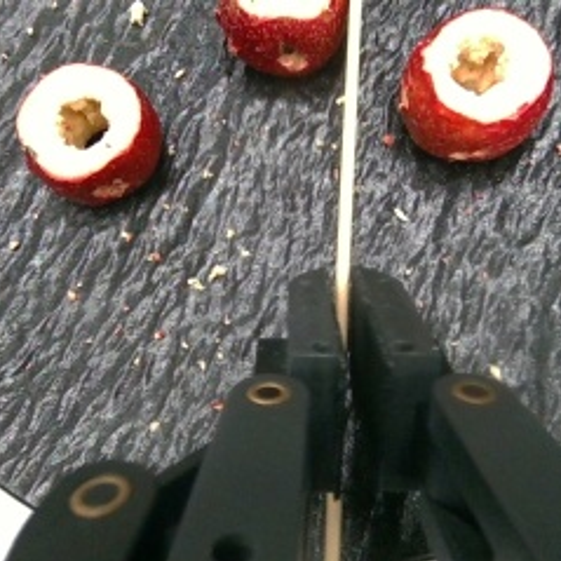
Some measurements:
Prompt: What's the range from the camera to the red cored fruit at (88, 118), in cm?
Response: 11.5 cm

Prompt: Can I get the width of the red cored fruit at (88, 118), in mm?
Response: 30 mm

